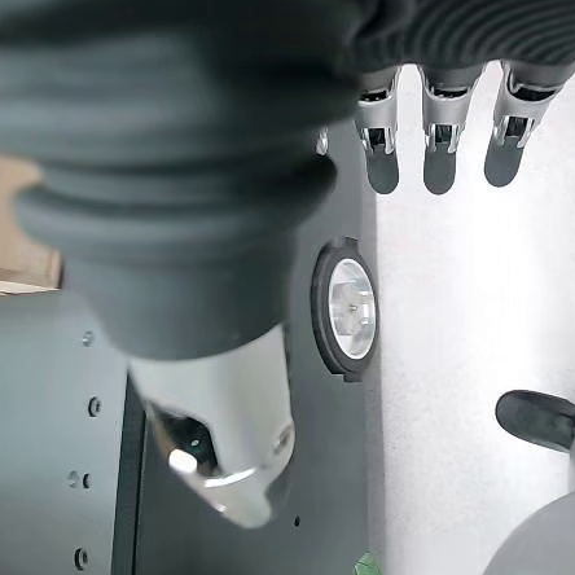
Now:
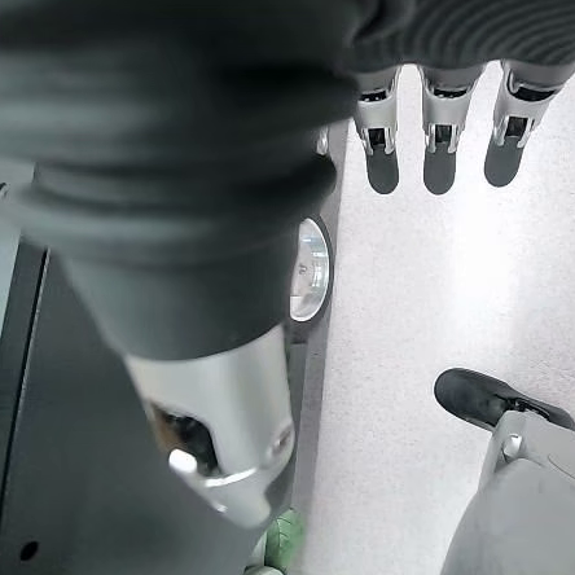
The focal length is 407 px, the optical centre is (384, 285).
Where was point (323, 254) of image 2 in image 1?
[368, 292]
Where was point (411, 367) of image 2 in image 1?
[467, 394]
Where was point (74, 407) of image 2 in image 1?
hidden
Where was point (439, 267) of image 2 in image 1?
[482, 292]
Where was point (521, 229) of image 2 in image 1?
[558, 246]
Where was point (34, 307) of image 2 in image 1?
hidden
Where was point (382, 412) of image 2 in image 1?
[445, 443]
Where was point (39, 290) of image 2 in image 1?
hidden
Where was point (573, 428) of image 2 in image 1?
out of view
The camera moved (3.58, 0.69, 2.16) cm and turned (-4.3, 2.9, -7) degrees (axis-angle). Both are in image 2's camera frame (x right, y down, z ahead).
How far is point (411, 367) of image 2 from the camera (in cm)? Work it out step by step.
Same point in image 1: (467, 394)
Lens distortion: small
Corrected for the turn = (467, 394) rotated by (4.3, -2.9, 7) degrees = (433, 369)
Parallax in x = 433 - 411 = 22 px
Pixels from centre = 433 - 384 = 49 px
Depth = (focal length · move right - pixels from centre · move ahead) / parallax = (407 · 3.58 - 49 · 2.16) / 22 = (1457.06 - 105.84) / 22 = 1351.22 / 22 = 61.4 cm
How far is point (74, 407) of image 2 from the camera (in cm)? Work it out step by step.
Same point in image 1: hidden, so can't triangulate
Estimated depth ≈ 28.0 cm
